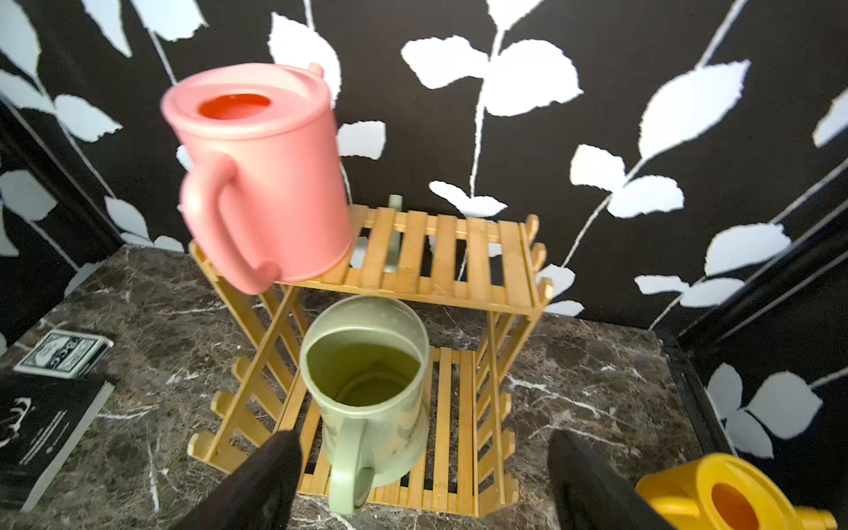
Q: If the next step is grabbing the handle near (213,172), which way, right or left in the camera image, should the gripper head?
Options: right | left
A: left
Q: Would the NumPy slice img[:, img.shape[1] // 2:] include the handle?
Options: yes | no
A: no
